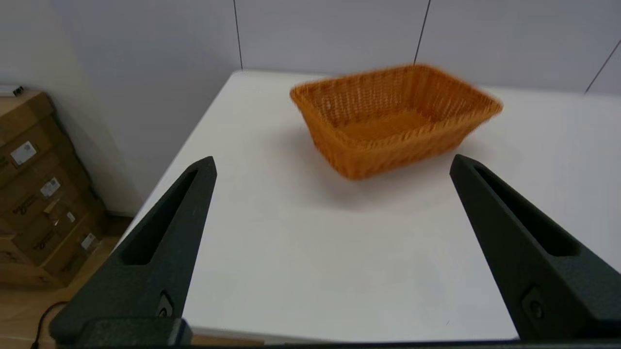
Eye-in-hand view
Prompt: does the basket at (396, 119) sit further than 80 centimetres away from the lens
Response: No.

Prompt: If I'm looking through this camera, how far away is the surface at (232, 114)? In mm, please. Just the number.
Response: 590

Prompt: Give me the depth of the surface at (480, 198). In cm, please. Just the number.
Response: 10

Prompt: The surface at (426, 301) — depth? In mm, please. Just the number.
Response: 330

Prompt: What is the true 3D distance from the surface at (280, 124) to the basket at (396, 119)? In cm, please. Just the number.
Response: 22

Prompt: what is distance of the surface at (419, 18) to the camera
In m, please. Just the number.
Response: 0.65

